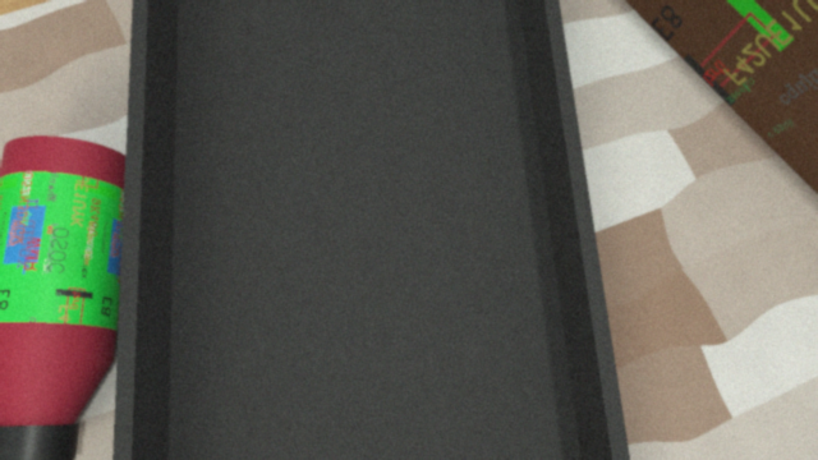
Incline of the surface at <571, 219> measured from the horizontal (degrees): 88 degrees
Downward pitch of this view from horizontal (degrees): 75 degrees
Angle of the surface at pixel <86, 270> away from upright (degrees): 39 degrees
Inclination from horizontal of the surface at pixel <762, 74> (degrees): 90 degrees
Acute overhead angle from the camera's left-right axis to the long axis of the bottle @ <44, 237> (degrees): 89 degrees
